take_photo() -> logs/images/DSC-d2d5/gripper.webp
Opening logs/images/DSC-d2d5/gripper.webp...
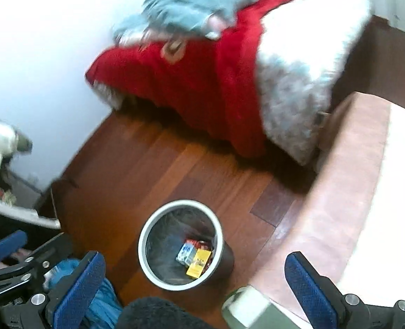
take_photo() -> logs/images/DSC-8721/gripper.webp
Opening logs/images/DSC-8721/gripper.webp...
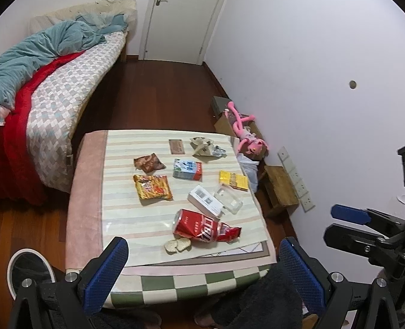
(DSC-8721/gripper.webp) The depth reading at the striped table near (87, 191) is 0.453 meters.
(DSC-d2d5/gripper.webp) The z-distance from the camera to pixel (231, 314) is 0.256 meters.
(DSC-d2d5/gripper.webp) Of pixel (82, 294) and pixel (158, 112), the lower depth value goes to pixel (82, 294).
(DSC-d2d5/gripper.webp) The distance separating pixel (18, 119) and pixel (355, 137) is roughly 1.745 meters.
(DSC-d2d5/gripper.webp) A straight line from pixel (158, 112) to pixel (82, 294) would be 1.433 meters long.
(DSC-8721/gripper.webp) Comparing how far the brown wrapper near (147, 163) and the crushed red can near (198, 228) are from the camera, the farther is the brown wrapper.
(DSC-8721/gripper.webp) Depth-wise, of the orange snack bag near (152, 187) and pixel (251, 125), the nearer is the orange snack bag near (152, 187).
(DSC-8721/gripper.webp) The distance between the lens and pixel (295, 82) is 1.005 meters.
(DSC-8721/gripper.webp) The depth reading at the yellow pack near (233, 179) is 0.610 meters.
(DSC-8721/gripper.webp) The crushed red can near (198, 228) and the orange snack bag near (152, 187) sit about 0.180 meters from each other.
